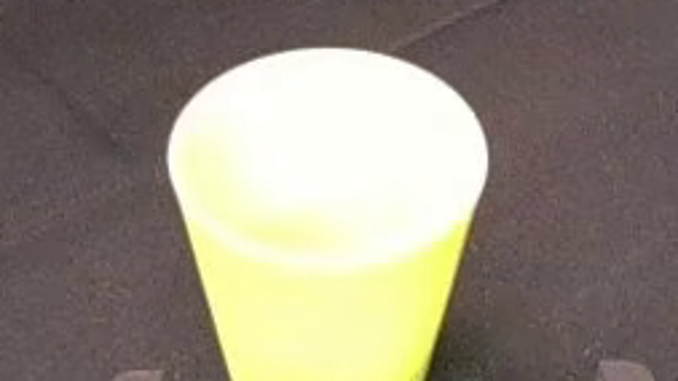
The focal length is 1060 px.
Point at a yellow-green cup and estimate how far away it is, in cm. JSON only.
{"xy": [330, 167], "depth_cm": 24.4}
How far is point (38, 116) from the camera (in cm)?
34.7
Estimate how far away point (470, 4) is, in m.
0.395
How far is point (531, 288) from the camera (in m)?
0.288
